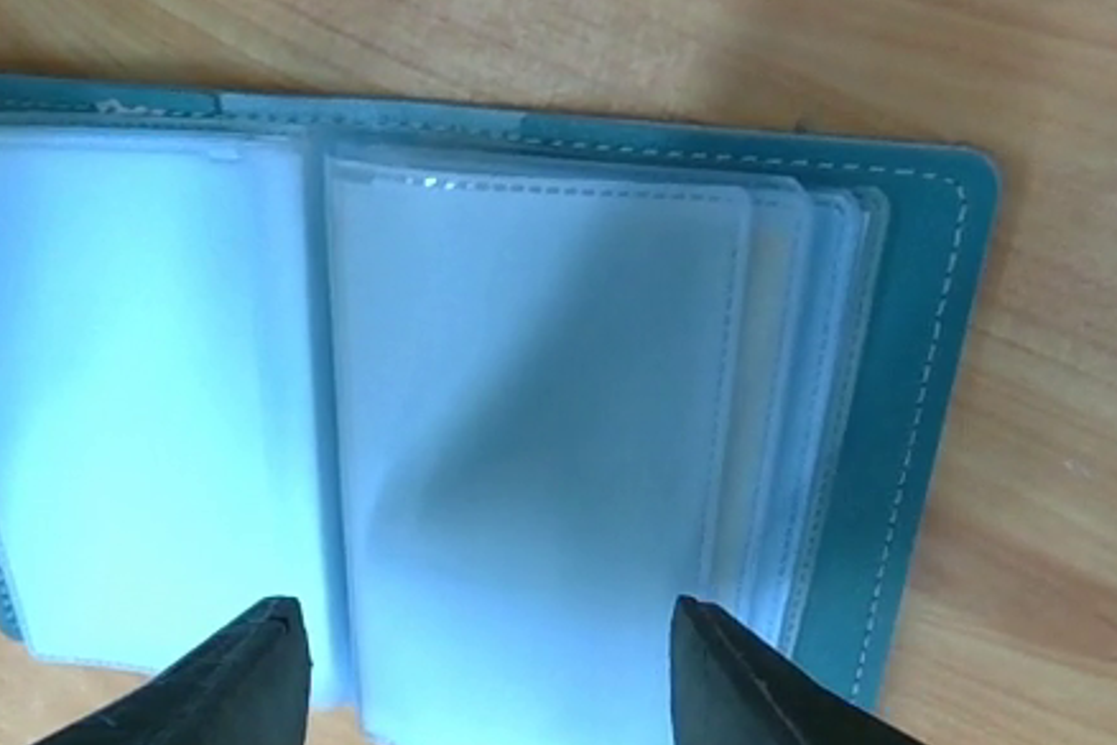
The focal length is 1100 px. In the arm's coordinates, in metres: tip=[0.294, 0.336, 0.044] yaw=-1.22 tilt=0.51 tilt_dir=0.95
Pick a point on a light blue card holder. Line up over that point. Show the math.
Light blue card holder: at (478, 373)
Spot straight below the gripper: (469, 588)
Gap right in the picture ~ 0.003 m
Gap up in the picture ~ 0.033 m
Picture right, in the arm's axes = (cos(yaw), sin(yaw)) = (cos(-1.22), sin(-1.22)) = (0.344, -0.939)
Picture up, in the arm's axes = (-sin(yaw), cos(yaw)) = (0.939, 0.344)
Move = gap right * picture right + gap up * picture up = 0.003 * (0.344, -0.939) + 0.033 * (0.939, 0.344) = (0.032, 0.009) m
Goal = tip + move = (0.294, 0.336) + (0.032, 0.009) = (0.326, 0.345) m
Distance to move = sqrt(0.032**2 + 0.009**2) = 0.033 m
Lined up before the move (within 0.02 m)? 0.033 >= 0.02, so no
